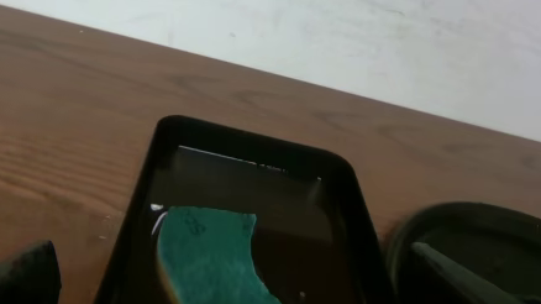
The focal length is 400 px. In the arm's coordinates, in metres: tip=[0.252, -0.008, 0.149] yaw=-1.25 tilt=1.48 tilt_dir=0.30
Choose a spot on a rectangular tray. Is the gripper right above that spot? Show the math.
Rectangular tray: at (218, 166)
Going straight down, the gripper lands: below the image
Offset right in the image ~ 0.029 m
Offset up in the image ~ 0.240 m
Image right, in the arm's axes = (cos(yaw), sin(yaw)) = (cos(-1.25), sin(-1.25)) = (0.315, -0.949)
Image up, in the arm's axes = (-sin(yaw), cos(yaw)) = (0.949, 0.315)
Move = offset right * image right + offset up * image up = 0.029 * (0.315, -0.949) + 0.240 * (0.949, 0.315) = (0.237, 0.048) m
New position = tip + move = (0.252, -0.008) + (0.237, 0.048) = (0.489, 0.040) m
Distance to move = sqrt(0.237**2 + 0.048**2) = 0.242 m
Lined up (within 0.02 m)? 0.242 >= 0.02, so no
